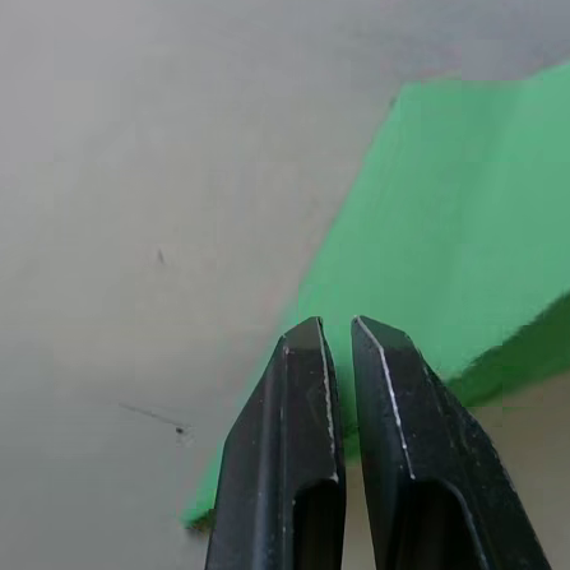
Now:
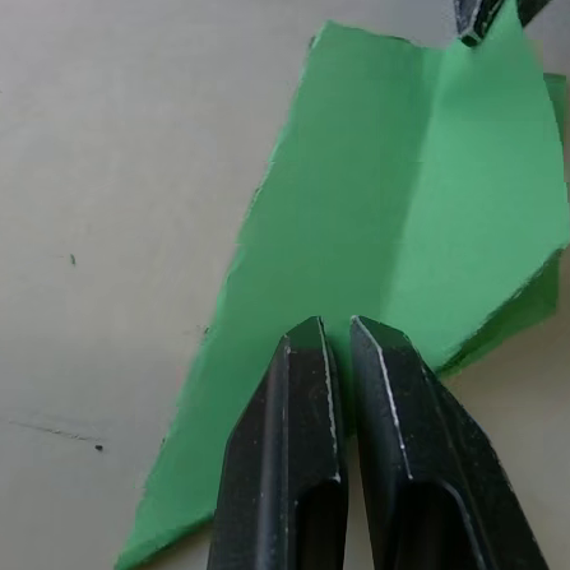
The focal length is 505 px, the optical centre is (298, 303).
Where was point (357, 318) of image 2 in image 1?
moved
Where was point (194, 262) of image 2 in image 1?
[276, 282]
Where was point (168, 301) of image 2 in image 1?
[253, 312]
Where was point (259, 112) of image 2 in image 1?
[336, 163]
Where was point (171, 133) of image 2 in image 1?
[261, 171]
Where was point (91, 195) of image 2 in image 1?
[190, 214]
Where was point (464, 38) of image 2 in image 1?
moved
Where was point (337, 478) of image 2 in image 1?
on the gripper
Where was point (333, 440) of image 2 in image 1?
on the gripper
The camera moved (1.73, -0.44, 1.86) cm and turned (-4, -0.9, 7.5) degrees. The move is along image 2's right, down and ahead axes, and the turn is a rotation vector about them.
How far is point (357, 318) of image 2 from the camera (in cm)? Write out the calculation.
Match in image 1: it moved, so can't triangulate
Depth by eye ≈ 10.1 cm
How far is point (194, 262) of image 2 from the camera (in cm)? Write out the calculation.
Match in image 1: (276, 282)
Lens distortion: small
Without the rotation = (276, 282) rotated by (4, 0.9, -7.5) degrees = (279, 249)
Shift in x = 279 - 194 = 85 px
Pixels from centre = 279 - 298 = -19 px
Depth = (focal length · move right - pixels from centre · move ahead) / shift = (505 · 1.73 - (-19) · 1.86) / 85 = (873.65 - (-35.34)) / 85 = 908.99 / 85 = 10.7 cm
